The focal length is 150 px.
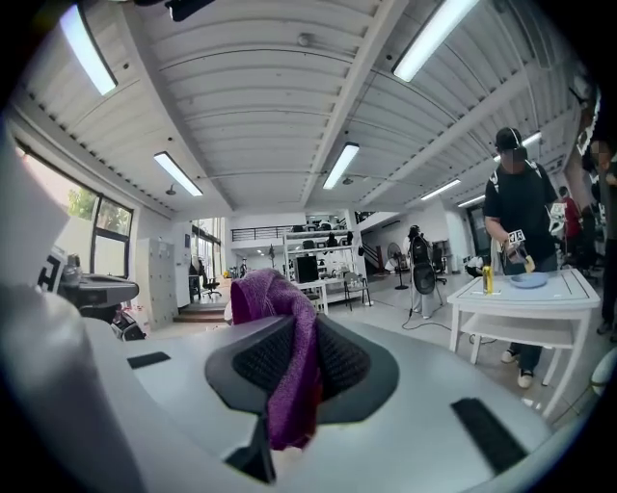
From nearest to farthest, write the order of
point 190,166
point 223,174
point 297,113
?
point 297,113 → point 190,166 → point 223,174

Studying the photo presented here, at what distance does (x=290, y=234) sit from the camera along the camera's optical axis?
344.5 centimetres

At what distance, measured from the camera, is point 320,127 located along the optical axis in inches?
68.34

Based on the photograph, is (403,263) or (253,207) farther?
(403,263)

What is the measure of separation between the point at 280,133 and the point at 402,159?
2451 mm

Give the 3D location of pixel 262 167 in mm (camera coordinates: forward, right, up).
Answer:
(2478, -823, 1451)

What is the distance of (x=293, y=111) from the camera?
1435mm

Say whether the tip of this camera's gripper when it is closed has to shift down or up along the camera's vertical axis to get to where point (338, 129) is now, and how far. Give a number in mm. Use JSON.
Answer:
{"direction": "up", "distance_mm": 1560}

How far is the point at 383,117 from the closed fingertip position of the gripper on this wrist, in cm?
257.3

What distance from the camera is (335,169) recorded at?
221.9 cm

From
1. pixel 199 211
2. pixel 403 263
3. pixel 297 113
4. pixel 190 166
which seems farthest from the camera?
pixel 403 263

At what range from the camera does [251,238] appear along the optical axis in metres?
4.557

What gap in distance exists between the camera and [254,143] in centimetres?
188.9

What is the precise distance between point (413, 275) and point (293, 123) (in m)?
2.856

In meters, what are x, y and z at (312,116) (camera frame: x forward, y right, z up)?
(1.532, 0.077, 1.673)

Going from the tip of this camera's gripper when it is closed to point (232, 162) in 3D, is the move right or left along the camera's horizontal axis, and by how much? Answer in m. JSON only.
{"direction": "left", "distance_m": 1.280}

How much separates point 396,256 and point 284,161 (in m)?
4.168

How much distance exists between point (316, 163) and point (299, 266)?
6.139 ft

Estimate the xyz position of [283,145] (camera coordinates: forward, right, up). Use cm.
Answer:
(203.0, -36.1, 155.8)

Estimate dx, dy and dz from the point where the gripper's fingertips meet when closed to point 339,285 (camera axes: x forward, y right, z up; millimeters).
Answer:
(4426, 1063, -1260)

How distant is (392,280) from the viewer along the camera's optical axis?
178.40 inches

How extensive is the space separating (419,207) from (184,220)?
24.905ft

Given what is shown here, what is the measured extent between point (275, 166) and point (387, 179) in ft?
8.713

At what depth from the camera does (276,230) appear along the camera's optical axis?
15.424 feet

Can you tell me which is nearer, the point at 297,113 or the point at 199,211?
the point at 297,113

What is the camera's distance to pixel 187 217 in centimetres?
342.7

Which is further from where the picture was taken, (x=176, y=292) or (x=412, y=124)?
(x=176, y=292)
